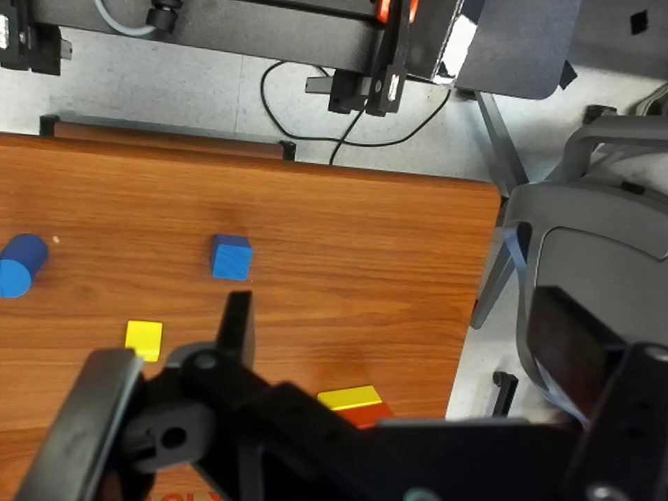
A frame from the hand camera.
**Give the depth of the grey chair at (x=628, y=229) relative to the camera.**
approx. 70.7cm

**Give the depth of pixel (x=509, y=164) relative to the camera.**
approx. 125.7cm

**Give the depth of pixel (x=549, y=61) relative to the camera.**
approx. 49.5cm

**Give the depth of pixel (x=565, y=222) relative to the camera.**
approx. 79.6cm

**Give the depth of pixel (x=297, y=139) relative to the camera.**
approx. 123.7cm

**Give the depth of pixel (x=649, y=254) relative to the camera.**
approx. 68.4cm

